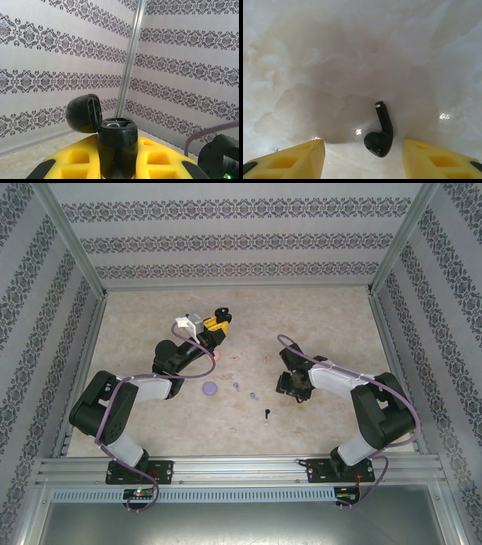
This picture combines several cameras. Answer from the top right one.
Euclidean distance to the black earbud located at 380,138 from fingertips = 15 mm
